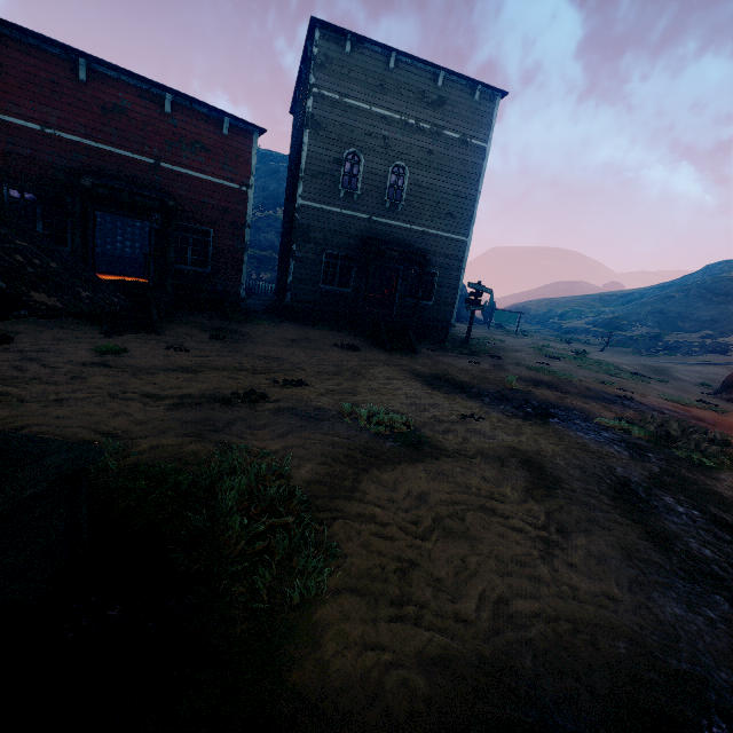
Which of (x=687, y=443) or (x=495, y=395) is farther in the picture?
(x=495, y=395)

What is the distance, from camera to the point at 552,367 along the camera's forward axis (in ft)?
55.3

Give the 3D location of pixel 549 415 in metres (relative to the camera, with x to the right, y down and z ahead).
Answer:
(4.01, 1.07, 8.04)

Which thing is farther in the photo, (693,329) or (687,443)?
(693,329)

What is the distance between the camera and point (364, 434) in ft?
17.2

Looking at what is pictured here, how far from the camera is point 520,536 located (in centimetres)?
359

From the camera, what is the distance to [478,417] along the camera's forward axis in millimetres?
6918

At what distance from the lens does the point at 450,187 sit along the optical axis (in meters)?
16.2

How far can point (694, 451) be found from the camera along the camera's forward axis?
669 cm

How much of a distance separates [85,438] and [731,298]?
5570cm

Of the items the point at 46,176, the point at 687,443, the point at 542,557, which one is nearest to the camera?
the point at 542,557

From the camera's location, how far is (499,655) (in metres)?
2.32

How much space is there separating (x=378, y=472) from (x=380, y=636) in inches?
79.6

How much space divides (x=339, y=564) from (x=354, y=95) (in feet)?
54.5

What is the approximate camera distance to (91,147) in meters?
10.8

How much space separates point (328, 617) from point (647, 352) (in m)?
43.8

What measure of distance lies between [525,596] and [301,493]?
7.03ft

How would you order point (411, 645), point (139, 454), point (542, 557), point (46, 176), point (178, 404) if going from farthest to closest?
point (46, 176) → point (178, 404) → point (139, 454) → point (542, 557) → point (411, 645)

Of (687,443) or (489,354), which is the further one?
(489,354)

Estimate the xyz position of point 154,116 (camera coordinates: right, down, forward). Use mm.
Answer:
(-6648, -7831, 11469)

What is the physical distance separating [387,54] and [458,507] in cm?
1712

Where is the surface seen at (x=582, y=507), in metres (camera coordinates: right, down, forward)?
(2.54, 1.66, 4.31)

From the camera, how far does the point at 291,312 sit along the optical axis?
617 inches
